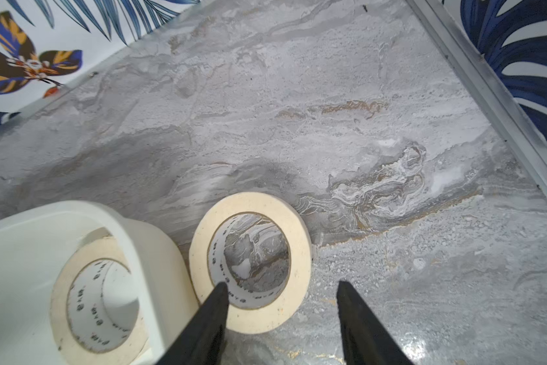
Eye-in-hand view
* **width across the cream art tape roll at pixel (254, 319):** 11.5 cm.
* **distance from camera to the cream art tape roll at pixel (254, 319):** 19.2 cm.
